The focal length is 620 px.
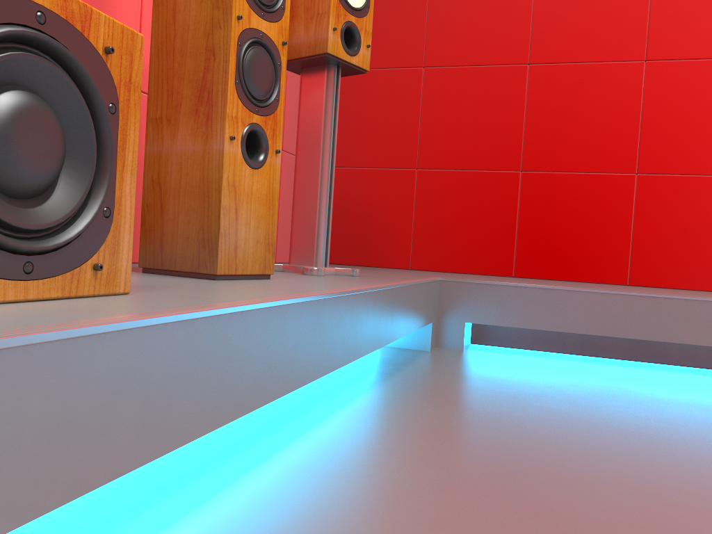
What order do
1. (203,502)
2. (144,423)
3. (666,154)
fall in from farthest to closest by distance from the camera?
(666,154), (203,502), (144,423)

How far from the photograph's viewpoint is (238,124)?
4.29 feet

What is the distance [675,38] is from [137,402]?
2.87 m

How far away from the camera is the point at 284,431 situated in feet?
3.62

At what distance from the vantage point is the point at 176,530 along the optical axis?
0.70 meters

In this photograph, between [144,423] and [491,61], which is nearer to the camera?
[144,423]

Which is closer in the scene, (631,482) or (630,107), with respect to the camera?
(631,482)

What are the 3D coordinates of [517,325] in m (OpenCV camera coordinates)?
(0.56, 0.20, 2.13)

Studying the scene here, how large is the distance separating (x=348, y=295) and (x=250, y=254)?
28 cm

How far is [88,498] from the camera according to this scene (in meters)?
0.77

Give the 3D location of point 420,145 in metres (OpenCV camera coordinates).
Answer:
(0.32, -0.60, 3.04)

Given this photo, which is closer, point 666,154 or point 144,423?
point 144,423

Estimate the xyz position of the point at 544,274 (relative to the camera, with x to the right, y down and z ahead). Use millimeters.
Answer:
(878, 37, 2868)

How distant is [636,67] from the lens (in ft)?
9.00

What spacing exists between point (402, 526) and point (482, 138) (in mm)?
2450

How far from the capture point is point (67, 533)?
0.68m

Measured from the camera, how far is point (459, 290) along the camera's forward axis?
2.19 m

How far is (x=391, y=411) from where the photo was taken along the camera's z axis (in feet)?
4.22

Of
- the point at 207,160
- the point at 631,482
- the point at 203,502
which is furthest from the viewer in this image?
the point at 207,160

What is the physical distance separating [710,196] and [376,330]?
6.47 feet

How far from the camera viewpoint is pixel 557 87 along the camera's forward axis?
284cm

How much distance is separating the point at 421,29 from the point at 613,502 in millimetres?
2637

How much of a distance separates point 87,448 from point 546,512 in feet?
1.92
